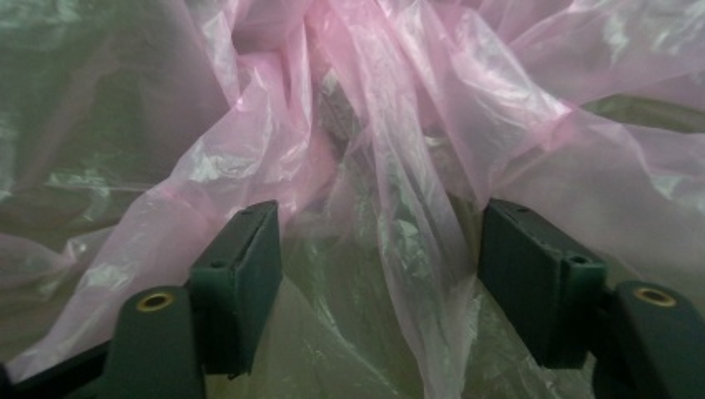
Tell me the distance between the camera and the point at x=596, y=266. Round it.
7 centimeters.
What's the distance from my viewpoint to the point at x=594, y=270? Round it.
7 centimeters.
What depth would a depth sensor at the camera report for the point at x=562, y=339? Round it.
7 centimeters.
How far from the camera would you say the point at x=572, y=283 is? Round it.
7 centimeters.
